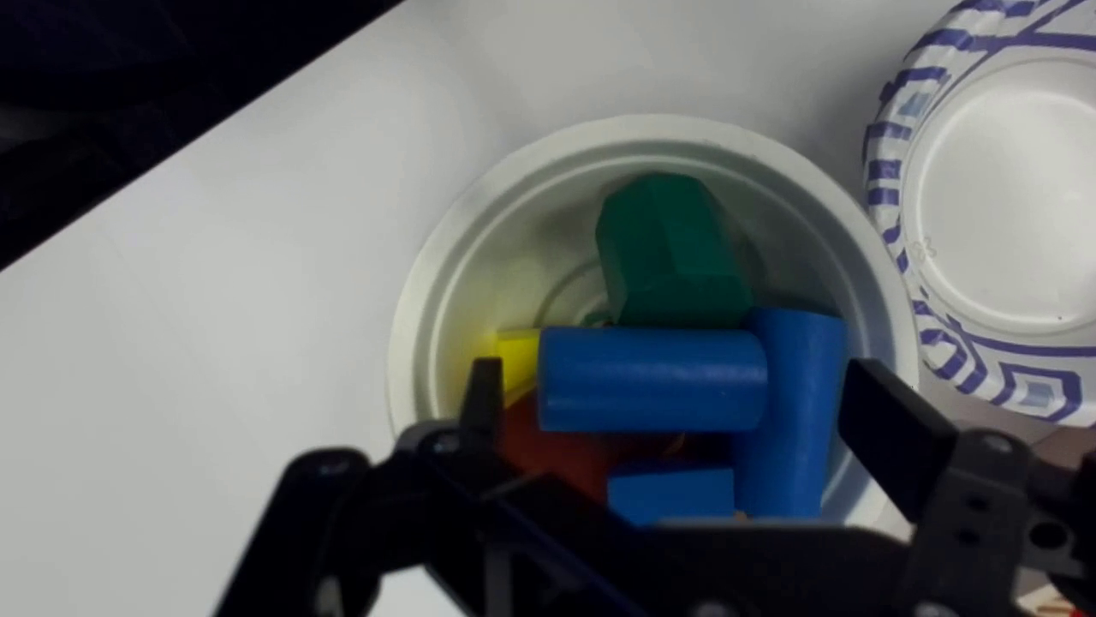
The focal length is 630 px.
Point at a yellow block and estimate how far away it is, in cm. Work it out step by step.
Position in the image: (515, 341)
Edge pixels: (517, 330), (517, 398)
Span in the image = 398 - 330 = 68 px
Real span ≈ 2.3 cm
Distance from the camera = focal length × real span / span in the image = 630 × 2.3 / 68 = 21.3 cm
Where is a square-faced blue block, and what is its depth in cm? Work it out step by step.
Position in the image: (660, 491)
Edge pixels: (608, 495), (733, 492)
Span in the image = √((733 - 608)² + (495 - 492)²) = 125 px
Real span ≈ 3.9 cm
Distance from the camera = focal length × real span / span in the image = 630 × 3.9 / 125 = 19.7 cm
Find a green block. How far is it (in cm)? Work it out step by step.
Position in the image: (675, 281)
Edge pixels: (656, 174), (685, 326)
Span in the image = √((685 - 656)² + (326 - 174)²) = 155 px
Real span ≈ 4.8 cm
Distance from the camera = focal length × real span / span in the image = 630 × 4.8 / 155 = 19.5 cm
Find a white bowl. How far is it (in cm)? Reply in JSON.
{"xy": [503, 272], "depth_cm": 20.5}
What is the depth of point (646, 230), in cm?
19.2
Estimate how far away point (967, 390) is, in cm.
20.7
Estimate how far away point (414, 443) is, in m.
0.12
